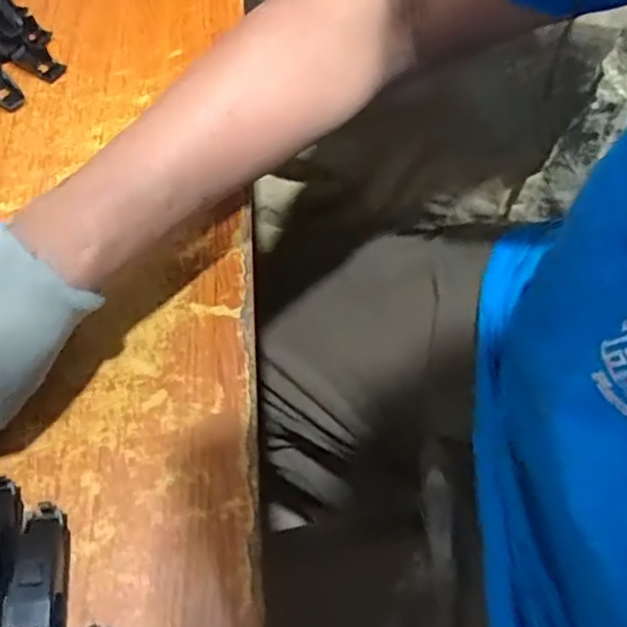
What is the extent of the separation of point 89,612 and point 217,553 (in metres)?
0.056

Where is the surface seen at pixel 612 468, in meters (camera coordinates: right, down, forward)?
(0.111, 0.056, 0.299)

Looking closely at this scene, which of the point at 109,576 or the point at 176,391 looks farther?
the point at 176,391

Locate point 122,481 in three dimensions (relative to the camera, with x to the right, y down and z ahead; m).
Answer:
(-0.088, 0.074, 0.303)

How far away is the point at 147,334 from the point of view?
334 millimetres

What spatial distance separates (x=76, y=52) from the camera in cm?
42.4

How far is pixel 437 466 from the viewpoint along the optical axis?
43.0 centimetres

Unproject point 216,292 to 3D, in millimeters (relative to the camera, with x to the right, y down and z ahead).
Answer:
(-53, -12, 346)

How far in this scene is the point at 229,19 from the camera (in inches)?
17.66

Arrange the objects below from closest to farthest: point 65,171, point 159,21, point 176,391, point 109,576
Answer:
point 109,576, point 176,391, point 65,171, point 159,21

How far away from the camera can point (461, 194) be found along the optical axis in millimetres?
564

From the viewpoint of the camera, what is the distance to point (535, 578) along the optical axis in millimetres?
367

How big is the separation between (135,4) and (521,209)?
0.351 meters

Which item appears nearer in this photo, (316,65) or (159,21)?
(316,65)

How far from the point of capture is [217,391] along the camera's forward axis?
0.325m

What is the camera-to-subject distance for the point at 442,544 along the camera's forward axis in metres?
0.407

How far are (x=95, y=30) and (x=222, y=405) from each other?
0.300 meters

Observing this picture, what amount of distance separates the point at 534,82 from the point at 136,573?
14.78 inches

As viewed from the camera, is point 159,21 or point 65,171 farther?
point 159,21

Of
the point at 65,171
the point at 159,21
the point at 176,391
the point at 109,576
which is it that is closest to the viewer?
the point at 109,576

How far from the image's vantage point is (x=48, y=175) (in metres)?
0.373

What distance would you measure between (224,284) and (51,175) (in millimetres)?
134

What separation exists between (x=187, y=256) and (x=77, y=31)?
0.219 m
